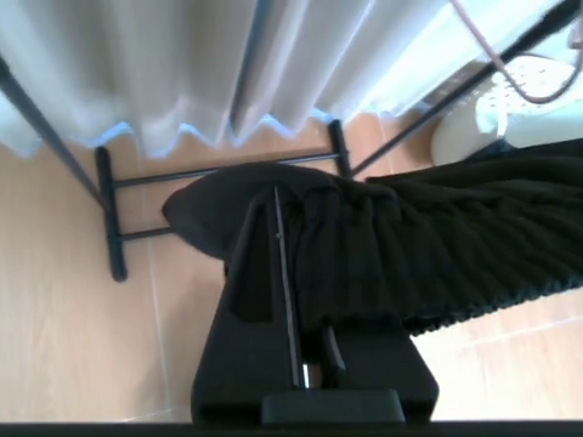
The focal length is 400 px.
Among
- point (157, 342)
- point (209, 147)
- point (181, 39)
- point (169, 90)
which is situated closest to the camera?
point (181, 39)

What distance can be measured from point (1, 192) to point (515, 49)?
1.302 m

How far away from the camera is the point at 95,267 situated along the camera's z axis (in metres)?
1.122

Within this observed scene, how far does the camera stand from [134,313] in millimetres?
1122

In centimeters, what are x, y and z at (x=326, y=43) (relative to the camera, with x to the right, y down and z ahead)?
(7.5, -39.1, 89.2)

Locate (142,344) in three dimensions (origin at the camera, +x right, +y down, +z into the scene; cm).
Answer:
(-42.6, 35.9, 111.2)

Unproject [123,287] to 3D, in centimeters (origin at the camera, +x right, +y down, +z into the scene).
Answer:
(-49.1, 19.9, 113.0)

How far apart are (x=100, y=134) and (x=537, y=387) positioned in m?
1.632

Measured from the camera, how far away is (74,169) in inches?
30.89

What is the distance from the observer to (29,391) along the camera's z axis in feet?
3.350

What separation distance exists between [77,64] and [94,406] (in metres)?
0.881

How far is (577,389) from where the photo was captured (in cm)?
142.8

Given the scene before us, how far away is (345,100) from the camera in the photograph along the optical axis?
1.255m

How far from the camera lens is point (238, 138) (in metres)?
1.262

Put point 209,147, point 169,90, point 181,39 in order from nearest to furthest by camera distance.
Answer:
1. point 181,39
2. point 169,90
3. point 209,147

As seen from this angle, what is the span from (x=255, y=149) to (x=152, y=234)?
17.02 inches

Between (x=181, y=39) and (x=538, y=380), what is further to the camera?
(x=538, y=380)

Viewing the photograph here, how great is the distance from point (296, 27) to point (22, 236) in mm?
943

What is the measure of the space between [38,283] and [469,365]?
135.8 cm

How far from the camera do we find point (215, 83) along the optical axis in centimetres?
94.4

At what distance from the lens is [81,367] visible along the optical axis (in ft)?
3.488

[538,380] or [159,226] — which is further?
[538,380]

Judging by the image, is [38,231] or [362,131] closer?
[38,231]
